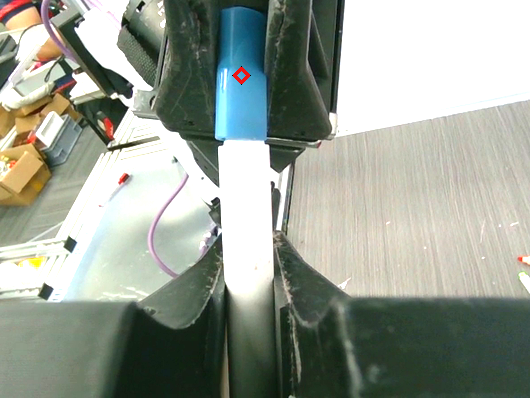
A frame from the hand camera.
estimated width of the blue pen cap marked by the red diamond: 1.3 centimeters
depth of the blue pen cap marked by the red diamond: 10.0 centimeters
